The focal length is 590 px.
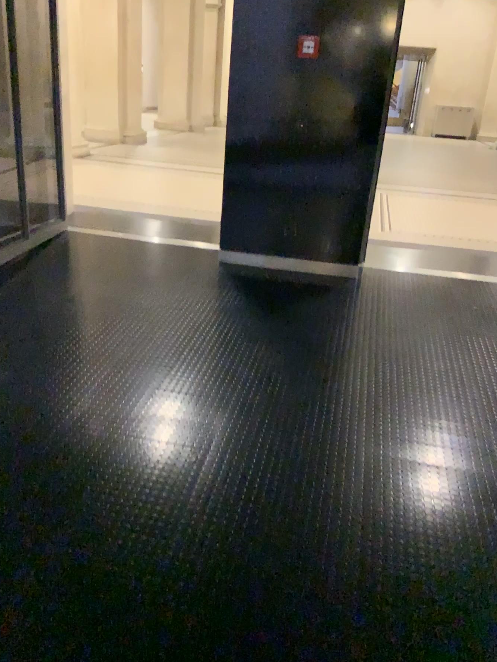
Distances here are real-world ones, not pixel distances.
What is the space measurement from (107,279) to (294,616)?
8.96 feet

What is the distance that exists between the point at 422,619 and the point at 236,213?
3.12 metres

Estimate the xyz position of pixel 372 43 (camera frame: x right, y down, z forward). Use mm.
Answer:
(778, -1806, 3714)

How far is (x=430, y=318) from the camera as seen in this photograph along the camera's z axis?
12.0 ft

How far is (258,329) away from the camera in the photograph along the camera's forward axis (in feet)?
11.1

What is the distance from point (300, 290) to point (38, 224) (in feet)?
7.17

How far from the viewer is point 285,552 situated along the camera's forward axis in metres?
1.90

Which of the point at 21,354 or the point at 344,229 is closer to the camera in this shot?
the point at 21,354

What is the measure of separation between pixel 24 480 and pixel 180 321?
57.7 inches

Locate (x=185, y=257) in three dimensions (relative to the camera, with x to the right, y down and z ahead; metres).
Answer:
(-0.47, -0.55, 4.42)

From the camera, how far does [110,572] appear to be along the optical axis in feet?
5.86

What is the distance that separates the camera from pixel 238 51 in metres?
3.86

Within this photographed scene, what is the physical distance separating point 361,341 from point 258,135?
1.65 metres

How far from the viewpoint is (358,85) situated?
3.83 metres

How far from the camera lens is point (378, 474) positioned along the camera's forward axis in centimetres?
228

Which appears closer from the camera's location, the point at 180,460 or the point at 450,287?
the point at 180,460

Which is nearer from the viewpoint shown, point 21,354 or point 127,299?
point 21,354

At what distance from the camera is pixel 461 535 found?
6.66 feet

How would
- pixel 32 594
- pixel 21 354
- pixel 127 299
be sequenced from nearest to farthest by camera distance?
1. pixel 32 594
2. pixel 21 354
3. pixel 127 299

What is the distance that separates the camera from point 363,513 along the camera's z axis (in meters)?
2.09

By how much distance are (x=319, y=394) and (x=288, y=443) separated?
17.4 inches

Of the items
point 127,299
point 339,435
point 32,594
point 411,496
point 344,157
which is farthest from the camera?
point 344,157

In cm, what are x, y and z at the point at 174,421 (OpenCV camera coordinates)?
(-31, 38, 251)
